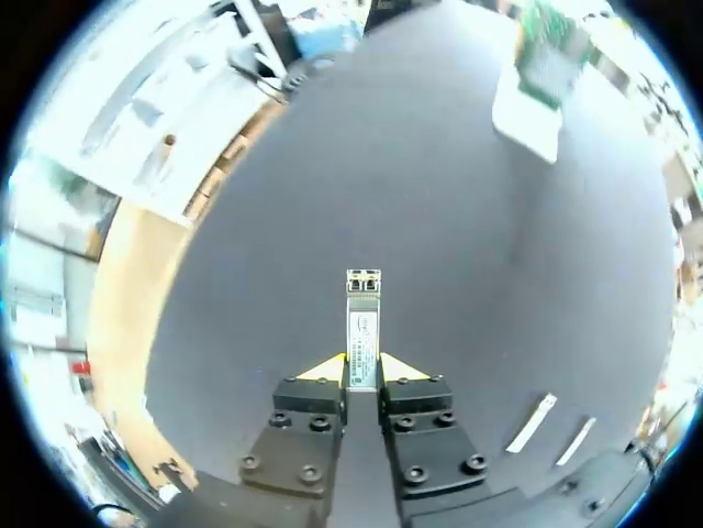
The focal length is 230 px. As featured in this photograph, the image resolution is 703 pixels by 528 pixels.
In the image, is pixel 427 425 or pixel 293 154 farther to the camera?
pixel 293 154

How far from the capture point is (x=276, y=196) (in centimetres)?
19.0

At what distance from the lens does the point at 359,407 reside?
0.149 metres

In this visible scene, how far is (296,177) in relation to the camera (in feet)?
0.627

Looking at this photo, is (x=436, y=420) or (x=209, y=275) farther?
(x=209, y=275)

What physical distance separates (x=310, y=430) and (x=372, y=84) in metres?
0.305

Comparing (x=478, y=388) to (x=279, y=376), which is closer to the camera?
(x=478, y=388)

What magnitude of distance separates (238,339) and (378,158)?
196mm

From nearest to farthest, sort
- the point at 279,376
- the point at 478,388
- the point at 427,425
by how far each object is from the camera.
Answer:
the point at 427,425, the point at 478,388, the point at 279,376

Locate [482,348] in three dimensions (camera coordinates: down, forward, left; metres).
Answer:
(0.058, 0.146, -0.088)

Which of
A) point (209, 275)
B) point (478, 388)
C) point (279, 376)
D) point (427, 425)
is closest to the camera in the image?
point (427, 425)

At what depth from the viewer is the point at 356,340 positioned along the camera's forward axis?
0.108m

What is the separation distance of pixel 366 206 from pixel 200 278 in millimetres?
172

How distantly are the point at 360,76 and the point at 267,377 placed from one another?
1.101ft

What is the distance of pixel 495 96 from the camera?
18.5cm

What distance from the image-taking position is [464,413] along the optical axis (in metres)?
0.137

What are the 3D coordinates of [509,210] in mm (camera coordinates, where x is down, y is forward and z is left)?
(-49, 161, -123)

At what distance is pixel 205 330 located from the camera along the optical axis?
0.577 feet

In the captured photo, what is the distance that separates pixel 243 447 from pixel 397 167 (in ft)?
0.960

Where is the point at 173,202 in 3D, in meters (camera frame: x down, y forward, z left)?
(-0.375, 0.948, 1.076)

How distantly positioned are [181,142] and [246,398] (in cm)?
184.0

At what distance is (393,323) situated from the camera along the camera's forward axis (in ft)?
0.519

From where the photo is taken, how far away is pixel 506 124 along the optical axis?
170 millimetres
